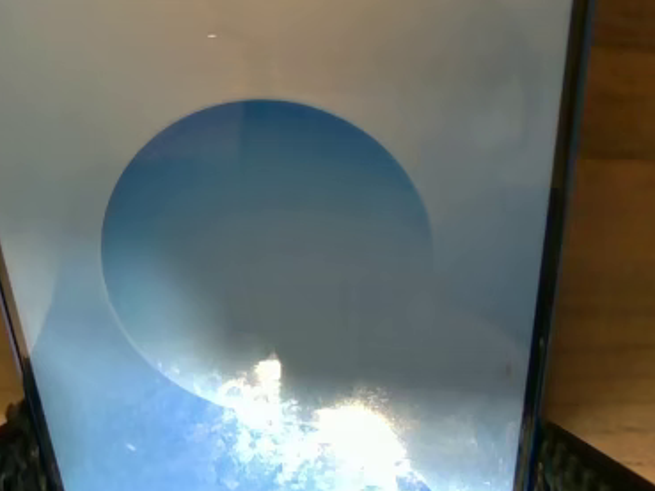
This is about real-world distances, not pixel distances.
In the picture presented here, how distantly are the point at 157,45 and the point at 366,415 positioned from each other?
0.194 ft

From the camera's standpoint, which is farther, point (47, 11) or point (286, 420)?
point (286, 420)

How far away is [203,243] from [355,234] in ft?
0.07

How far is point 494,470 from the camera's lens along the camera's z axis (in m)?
0.09

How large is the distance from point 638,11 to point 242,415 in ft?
0.25

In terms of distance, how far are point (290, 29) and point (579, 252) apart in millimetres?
51

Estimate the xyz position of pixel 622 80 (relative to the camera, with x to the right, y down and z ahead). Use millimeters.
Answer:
(37, -21, 76)

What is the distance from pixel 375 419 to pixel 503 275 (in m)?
0.03

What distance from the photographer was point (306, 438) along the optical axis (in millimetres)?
88

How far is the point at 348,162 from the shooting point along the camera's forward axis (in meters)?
0.07

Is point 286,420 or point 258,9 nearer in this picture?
point 258,9

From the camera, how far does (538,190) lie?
76 mm

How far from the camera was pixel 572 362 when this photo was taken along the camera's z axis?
9.2cm

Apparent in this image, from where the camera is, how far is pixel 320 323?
0.08 m

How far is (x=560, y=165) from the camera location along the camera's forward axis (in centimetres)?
7.7

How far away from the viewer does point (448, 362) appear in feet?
0.28

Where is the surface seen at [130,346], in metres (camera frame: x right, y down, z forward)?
(-0.029, 0.015, 0.081)

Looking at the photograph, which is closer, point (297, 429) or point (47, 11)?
point (47, 11)

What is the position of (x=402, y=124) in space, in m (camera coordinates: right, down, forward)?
(0.009, -0.015, 0.072)

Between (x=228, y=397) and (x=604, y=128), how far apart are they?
0.06 m

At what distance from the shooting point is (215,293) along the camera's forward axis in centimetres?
7.9
